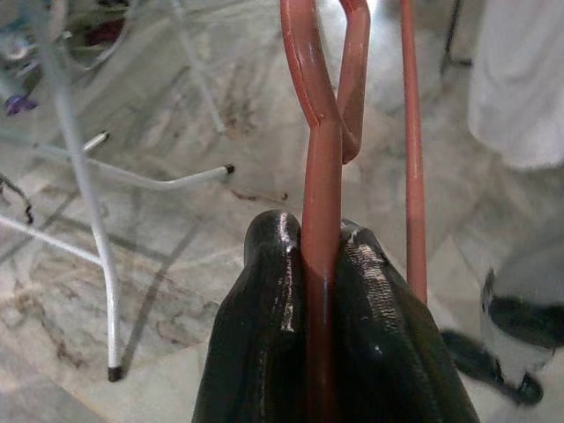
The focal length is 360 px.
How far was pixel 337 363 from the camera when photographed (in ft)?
0.209

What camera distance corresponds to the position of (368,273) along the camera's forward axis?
66 mm

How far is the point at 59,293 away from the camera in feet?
3.042

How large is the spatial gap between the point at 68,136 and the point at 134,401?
559mm

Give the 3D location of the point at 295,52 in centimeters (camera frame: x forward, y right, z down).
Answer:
(8.7, 0.3, -3.9)

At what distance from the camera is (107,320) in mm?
869

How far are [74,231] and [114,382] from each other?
45.5 centimetres

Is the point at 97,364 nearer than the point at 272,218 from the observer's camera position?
No

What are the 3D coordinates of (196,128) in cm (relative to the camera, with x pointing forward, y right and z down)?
(118.5, -28.7, -27.9)

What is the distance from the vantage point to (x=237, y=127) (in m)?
1.165

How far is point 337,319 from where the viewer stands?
0.064m

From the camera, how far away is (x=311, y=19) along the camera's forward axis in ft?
0.289

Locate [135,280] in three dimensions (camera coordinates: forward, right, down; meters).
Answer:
(0.914, -0.379, 0.176)

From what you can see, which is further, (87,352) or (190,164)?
(190,164)

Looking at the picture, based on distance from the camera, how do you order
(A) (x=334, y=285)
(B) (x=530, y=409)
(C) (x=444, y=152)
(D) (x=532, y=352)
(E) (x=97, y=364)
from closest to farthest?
(A) (x=334, y=285) → (D) (x=532, y=352) → (B) (x=530, y=409) → (E) (x=97, y=364) → (C) (x=444, y=152)

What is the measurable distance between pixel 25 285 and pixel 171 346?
1.537 ft

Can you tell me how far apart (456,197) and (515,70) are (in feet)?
1.091

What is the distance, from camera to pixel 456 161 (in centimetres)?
99.4

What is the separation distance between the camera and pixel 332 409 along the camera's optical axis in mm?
62

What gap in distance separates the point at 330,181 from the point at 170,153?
1135 millimetres

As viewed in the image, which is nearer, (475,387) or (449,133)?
(475,387)

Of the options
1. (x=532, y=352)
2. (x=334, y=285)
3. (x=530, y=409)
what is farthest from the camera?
(x=530, y=409)
